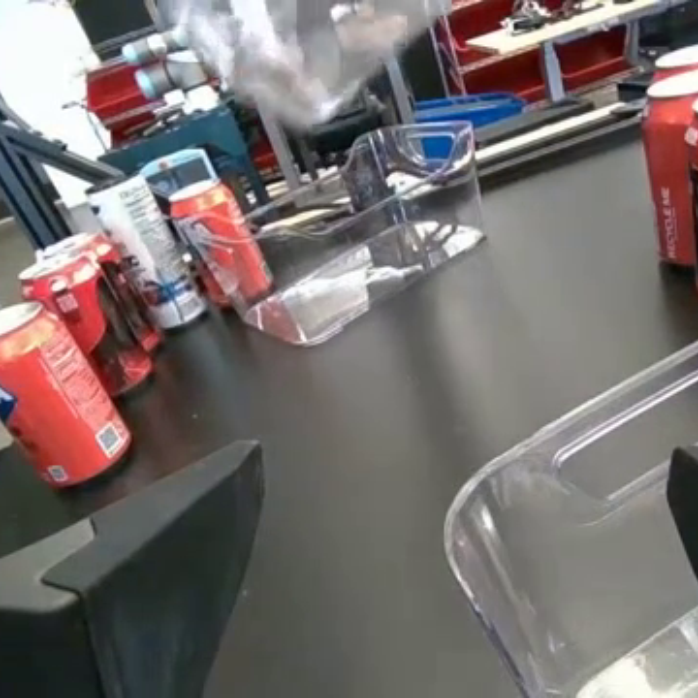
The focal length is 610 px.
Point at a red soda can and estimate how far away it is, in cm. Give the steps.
Position in the image: (673, 94)
Opposite edges: (657, 235), (695, 70)
Apparent size = √((695 − 657)² + (235 − 70)²) = 169 px
Physical size ≈ 10.8 cm
Distance = focal length × physical size / apparent size = 610 × 10.8 / 169 = 39.0 cm
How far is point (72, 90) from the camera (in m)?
3.724
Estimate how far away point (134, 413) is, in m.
0.508
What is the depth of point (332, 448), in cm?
38.3
